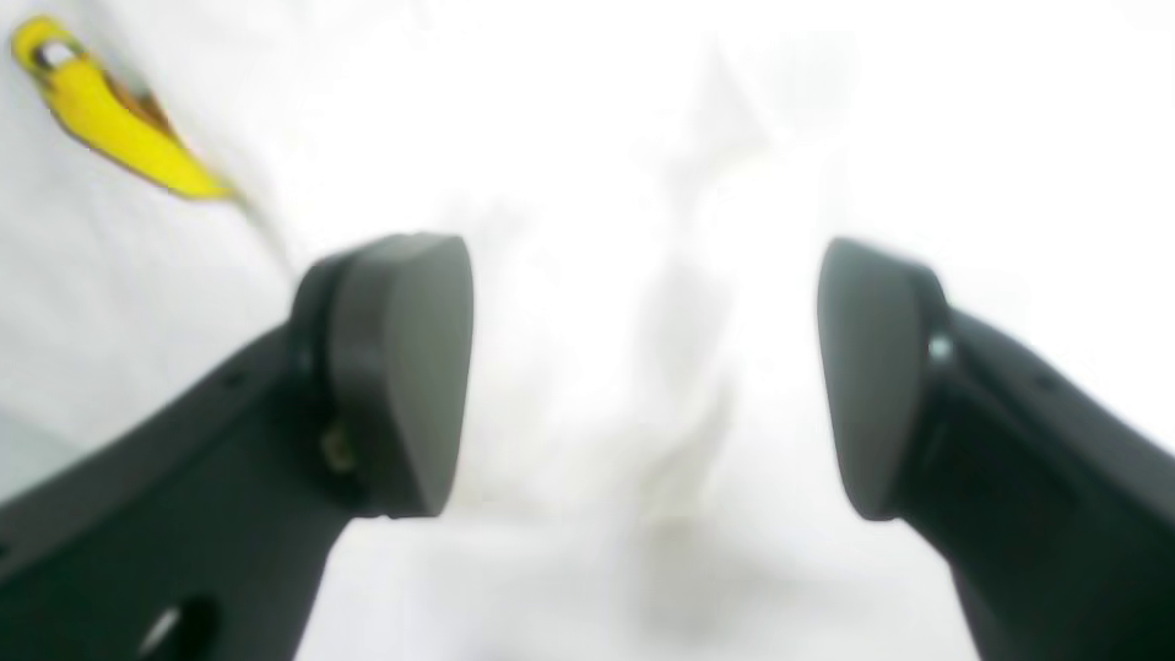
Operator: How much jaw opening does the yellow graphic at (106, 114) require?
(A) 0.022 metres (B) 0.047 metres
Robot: (A)
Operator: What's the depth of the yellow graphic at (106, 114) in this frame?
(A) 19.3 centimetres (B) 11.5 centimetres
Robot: (A)
